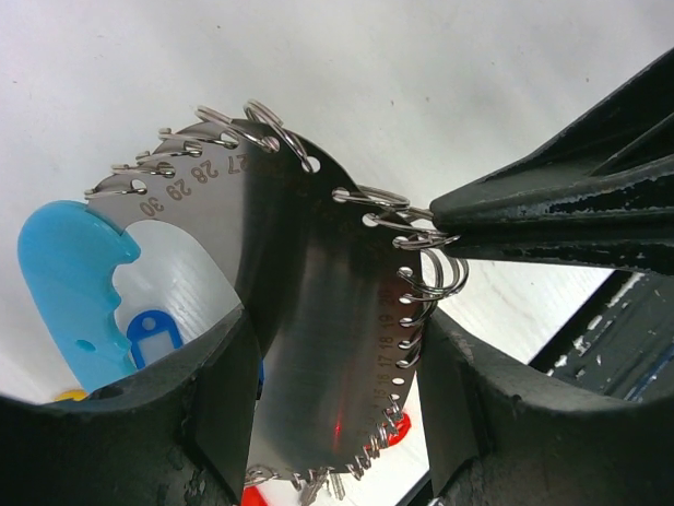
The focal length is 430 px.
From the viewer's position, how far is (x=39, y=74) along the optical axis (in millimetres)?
182

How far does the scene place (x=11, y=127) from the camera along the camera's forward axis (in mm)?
181

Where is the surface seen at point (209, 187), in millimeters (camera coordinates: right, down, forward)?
(-29, -15, 98)

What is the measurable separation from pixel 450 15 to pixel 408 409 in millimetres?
217

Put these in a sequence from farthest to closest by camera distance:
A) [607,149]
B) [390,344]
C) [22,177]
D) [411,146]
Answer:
1. [411,146]
2. [22,177]
3. [390,344]
4. [607,149]

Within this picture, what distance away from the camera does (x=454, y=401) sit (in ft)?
0.30

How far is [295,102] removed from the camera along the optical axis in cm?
21.0

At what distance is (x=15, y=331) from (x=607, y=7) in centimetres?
36.2

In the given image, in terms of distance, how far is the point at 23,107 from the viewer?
181 millimetres

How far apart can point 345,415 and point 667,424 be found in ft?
0.38

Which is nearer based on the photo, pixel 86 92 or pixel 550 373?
pixel 86 92

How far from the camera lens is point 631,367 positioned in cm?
27.4

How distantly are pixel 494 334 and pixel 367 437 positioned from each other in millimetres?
132

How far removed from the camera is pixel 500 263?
247 millimetres

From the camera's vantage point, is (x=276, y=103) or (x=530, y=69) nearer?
(x=276, y=103)

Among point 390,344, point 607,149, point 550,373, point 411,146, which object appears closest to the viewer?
point 607,149

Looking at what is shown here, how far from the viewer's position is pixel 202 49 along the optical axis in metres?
0.20

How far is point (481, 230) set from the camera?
97 mm

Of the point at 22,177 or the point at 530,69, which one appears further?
the point at 530,69

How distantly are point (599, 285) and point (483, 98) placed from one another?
141mm

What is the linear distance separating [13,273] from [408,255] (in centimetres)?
17.7

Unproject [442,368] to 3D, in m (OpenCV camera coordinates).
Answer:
(0.026, 0.028, 0.103)

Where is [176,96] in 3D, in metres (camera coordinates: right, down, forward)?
(-0.074, -0.072, 0.196)
